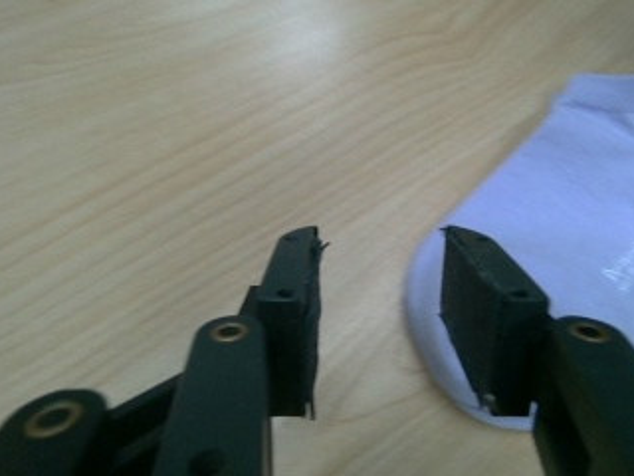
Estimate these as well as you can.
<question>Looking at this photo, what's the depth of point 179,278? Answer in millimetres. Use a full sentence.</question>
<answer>Looking through the camera, point 179,278 is about 166 millimetres away.</answer>
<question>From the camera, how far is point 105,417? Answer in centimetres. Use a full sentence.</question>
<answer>Relative to the camera, point 105,417 sits at a depth of 6.2 centimetres.</answer>
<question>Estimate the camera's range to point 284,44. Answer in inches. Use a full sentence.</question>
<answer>In camera coordinates, point 284,44 has a depth of 9.2 inches.</answer>
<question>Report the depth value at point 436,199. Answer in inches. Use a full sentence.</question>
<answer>Point 436,199 appears at a camera distance of 7.1 inches.</answer>
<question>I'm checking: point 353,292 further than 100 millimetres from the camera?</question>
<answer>Yep.</answer>
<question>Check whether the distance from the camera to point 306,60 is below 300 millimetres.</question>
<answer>Yep.</answer>
